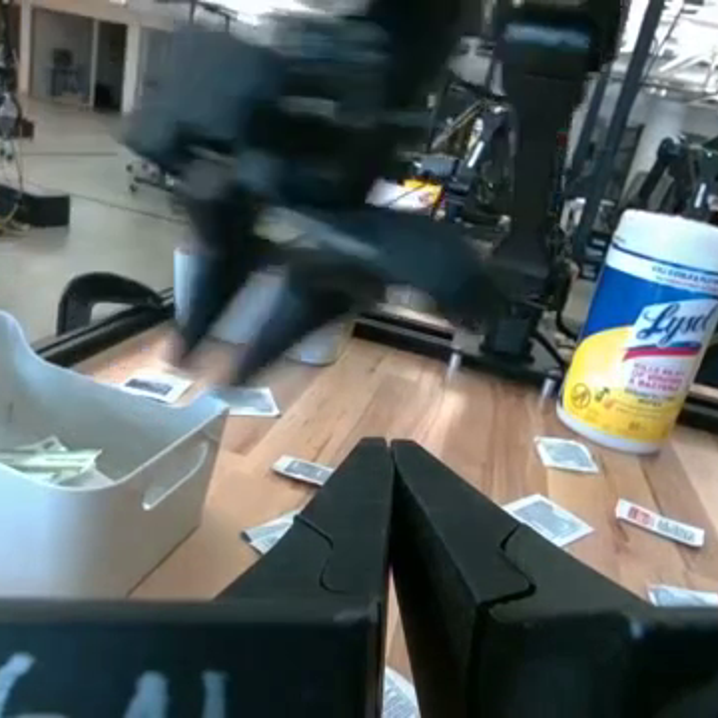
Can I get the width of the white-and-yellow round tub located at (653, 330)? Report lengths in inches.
around 4.3 inches
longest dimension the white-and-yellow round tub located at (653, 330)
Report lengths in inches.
around 8.4 inches
